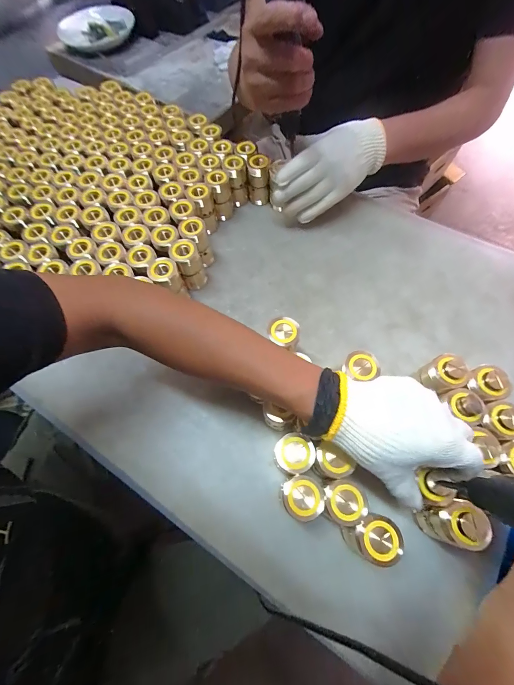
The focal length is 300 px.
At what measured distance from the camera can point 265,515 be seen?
13.71 inches

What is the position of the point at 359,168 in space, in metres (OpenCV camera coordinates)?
(0.160, -0.272, 0.465)

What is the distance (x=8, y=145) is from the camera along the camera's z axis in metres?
0.53

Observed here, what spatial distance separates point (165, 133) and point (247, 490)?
0.59 meters

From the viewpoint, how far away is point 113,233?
0.43m

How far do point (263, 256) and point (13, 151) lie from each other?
0.48 meters

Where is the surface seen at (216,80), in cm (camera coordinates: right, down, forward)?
(-10.4, -66.6, 75.3)

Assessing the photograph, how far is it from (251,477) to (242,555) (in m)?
0.08

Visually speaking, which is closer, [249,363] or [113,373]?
[249,363]

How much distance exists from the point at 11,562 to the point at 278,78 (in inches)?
29.22

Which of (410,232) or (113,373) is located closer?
(113,373)

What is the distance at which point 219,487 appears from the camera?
359 mm

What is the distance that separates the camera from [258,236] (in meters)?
0.51

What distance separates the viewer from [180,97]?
2.321 feet

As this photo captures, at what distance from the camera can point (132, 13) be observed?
30.66 inches

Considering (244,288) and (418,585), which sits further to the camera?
(244,288)

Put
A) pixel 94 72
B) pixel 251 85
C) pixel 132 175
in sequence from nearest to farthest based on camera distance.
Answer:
1. pixel 251 85
2. pixel 132 175
3. pixel 94 72

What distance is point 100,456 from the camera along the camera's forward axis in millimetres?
381

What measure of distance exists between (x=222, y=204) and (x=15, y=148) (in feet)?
1.25

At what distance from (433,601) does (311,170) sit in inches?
21.50

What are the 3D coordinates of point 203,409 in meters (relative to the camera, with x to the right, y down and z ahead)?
(-0.071, 0.089, 0.395)

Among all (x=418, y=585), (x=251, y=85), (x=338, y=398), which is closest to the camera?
(x=338, y=398)

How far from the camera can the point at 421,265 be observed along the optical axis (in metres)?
0.47
